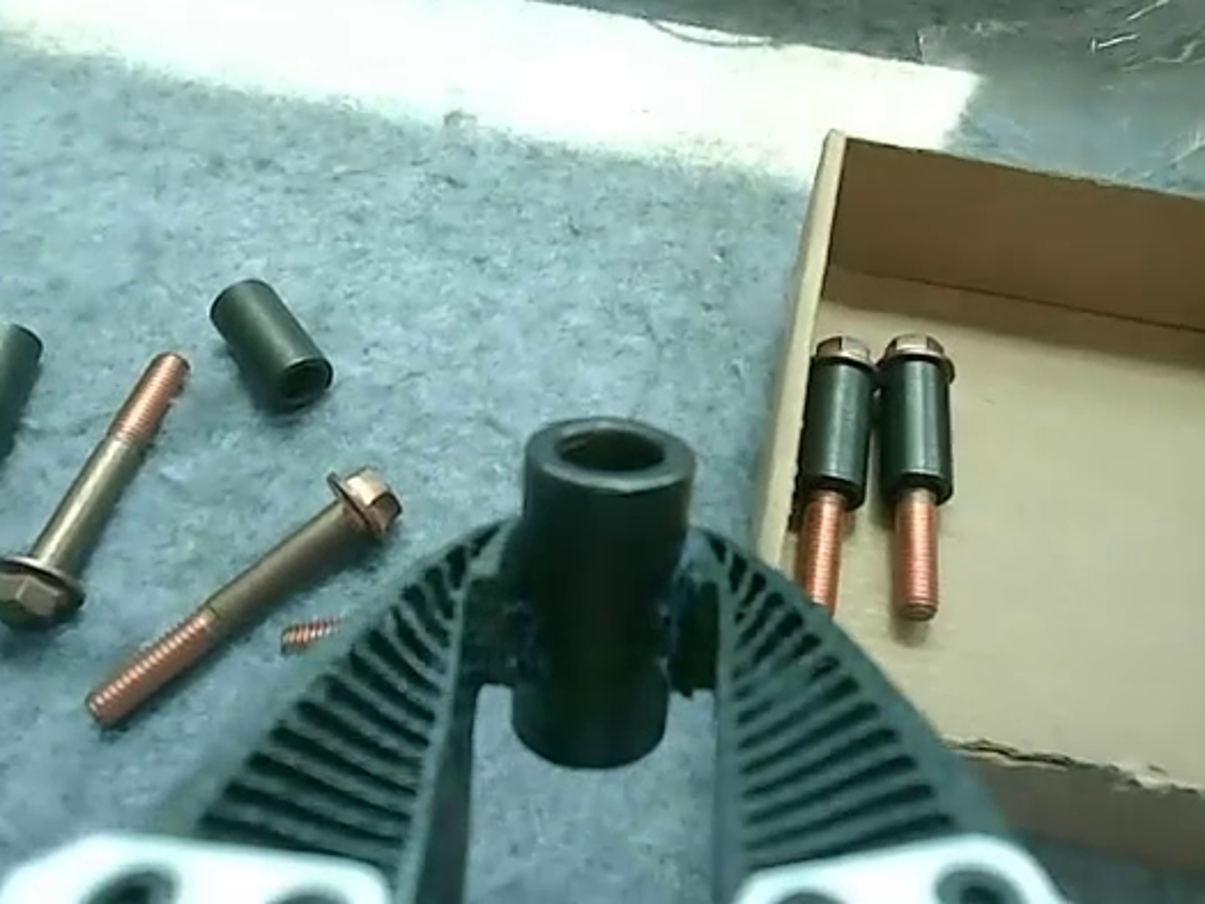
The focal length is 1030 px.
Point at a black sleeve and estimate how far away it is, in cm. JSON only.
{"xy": [610, 491], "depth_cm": 10.6}
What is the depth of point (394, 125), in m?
0.342
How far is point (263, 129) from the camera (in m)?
0.336
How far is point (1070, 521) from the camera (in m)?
0.261
